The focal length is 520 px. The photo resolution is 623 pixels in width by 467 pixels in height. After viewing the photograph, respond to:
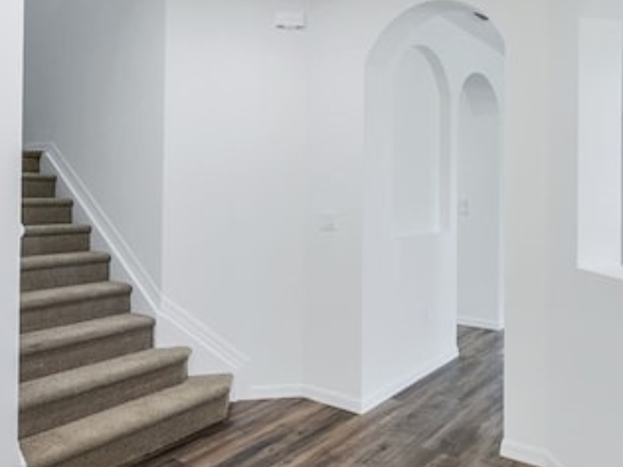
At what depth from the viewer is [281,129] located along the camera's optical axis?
11.3 ft

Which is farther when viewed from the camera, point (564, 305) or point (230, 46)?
point (230, 46)

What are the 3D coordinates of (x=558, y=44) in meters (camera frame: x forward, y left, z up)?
(2.22, -1.17, 0.89)

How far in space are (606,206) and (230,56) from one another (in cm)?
242

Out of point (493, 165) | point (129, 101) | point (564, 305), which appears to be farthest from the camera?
point (493, 165)

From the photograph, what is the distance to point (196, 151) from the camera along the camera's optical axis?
11.0ft

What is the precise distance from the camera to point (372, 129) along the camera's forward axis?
3.19 m

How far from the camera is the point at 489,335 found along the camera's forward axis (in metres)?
4.79

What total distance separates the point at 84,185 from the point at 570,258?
3.50 metres

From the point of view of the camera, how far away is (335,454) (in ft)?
9.13

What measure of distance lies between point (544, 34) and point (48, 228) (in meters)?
3.39

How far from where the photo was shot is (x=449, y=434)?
9.54ft

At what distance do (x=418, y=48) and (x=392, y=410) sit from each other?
8.36 ft

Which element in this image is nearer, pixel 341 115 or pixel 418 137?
pixel 341 115

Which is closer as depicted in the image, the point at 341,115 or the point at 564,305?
the point at 564,305

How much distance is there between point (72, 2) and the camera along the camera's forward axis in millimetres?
4423

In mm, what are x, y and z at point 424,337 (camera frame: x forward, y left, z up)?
(3847, -865, -761)

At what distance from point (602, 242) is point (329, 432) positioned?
181cm

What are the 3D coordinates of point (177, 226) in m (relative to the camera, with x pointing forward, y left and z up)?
(3.38, 0.79, 0.06)

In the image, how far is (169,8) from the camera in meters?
3.29

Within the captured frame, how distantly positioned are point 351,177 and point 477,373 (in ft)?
5.94

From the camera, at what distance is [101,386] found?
9.61 feet

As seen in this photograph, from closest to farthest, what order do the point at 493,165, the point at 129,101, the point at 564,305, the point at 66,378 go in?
the point at 564,305, the point at 66,378, the point at 129,101, the point at 493,165
